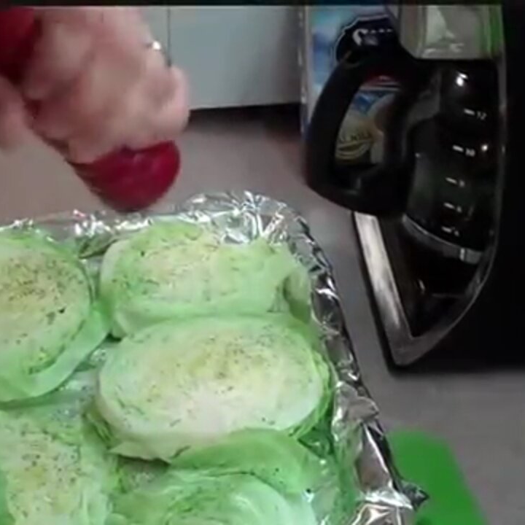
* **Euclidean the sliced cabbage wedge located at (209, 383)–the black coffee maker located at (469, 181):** 0.23 meters
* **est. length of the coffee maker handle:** 0.12 meters
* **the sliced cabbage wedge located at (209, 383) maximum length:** 0.15 meters
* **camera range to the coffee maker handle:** 1.30 meters
